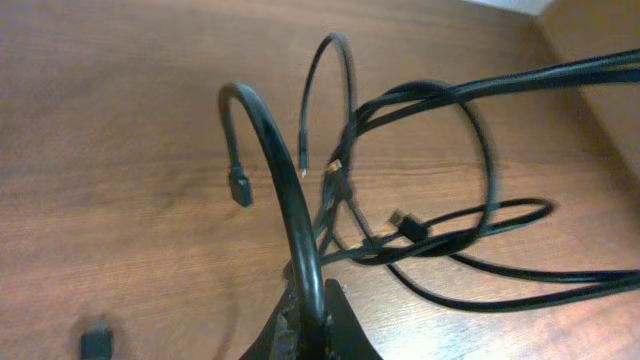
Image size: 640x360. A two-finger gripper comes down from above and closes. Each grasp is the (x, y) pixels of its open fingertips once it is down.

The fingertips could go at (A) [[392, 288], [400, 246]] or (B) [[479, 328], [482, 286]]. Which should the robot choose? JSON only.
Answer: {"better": "B", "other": "slips"}

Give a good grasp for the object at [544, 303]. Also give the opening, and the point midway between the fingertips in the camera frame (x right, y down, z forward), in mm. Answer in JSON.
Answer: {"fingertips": [[490, 290], [490, 324]], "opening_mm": 42, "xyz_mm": [215, 160, 408]}

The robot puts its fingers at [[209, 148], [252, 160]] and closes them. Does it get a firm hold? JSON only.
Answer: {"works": true}

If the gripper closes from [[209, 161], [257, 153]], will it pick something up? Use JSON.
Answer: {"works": true}

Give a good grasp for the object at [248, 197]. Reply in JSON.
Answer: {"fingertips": [[217, 153], [248, 149]]}

